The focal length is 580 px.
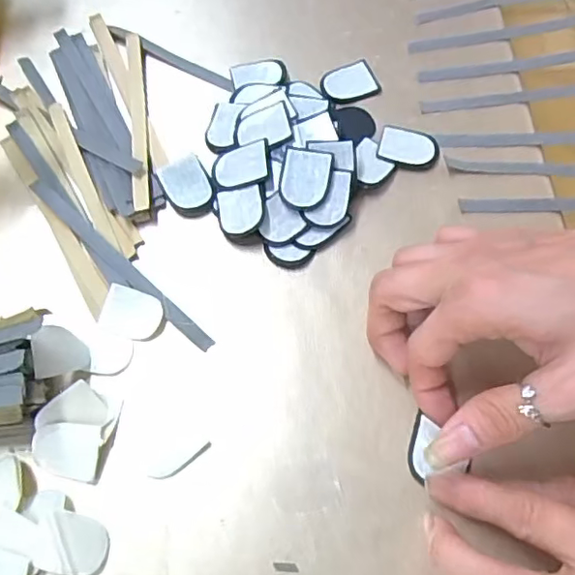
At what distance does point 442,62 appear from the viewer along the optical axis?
1.208ft

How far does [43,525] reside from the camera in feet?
0.79

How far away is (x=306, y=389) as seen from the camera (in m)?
0.28

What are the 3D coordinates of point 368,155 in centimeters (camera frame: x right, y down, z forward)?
(4.6, -7.5, 32.9)

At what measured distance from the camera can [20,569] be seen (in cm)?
23.6

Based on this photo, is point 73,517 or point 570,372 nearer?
point 570,372

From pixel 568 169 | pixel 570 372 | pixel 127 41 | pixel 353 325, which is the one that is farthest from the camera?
pixel 127 41

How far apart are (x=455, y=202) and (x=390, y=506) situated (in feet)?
0.54

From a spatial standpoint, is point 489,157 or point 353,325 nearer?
point 353,325

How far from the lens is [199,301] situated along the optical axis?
0.29m

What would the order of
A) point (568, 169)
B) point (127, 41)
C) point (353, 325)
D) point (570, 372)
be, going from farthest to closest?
point (127, 41) → point (568, 169) → point (353, 325) → point (570, 372)

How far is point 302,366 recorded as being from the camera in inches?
11.04

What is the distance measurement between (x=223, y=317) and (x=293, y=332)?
0.04 meters

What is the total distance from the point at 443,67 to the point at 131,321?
0.801 ft

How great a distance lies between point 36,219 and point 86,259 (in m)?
0.05

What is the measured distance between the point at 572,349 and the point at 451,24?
258 millimetres

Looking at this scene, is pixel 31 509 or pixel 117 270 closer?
pixel 31 509

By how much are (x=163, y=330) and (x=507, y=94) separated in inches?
9.64

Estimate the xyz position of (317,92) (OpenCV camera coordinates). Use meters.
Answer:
(0.018, -0.117, 0.351)

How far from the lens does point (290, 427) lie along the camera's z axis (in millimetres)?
266

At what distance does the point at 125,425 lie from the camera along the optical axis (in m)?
0.27

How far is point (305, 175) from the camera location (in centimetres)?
31.0

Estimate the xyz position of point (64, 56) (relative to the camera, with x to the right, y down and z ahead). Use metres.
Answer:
(-0.138, -0.142, 0.360)
